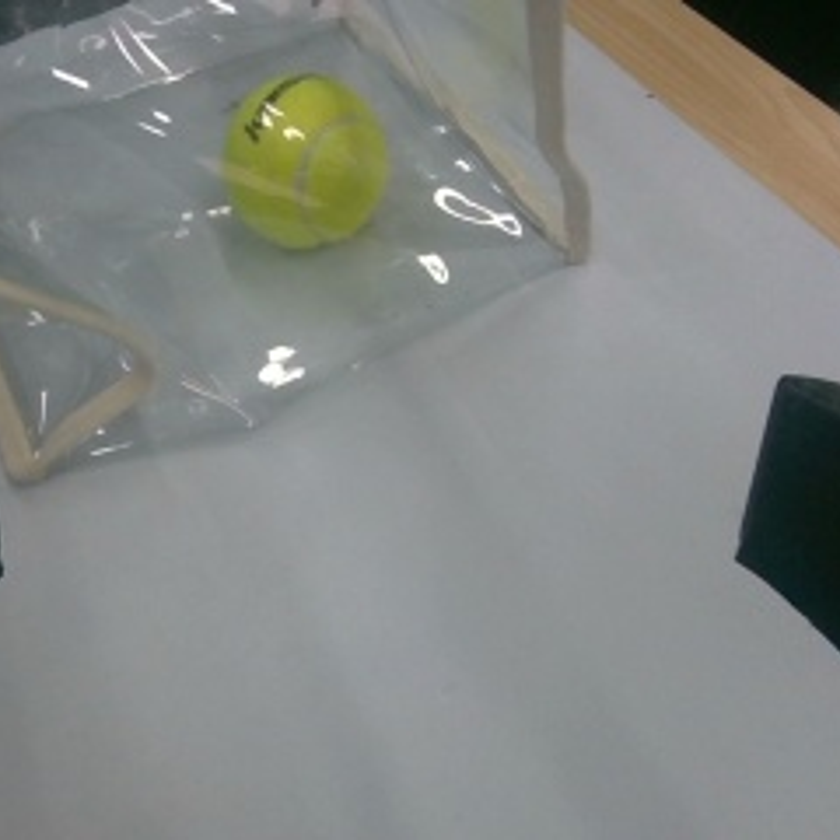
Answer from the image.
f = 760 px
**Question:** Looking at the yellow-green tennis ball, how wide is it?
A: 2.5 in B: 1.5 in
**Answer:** A

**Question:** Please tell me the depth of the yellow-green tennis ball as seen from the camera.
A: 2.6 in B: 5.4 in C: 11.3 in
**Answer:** C

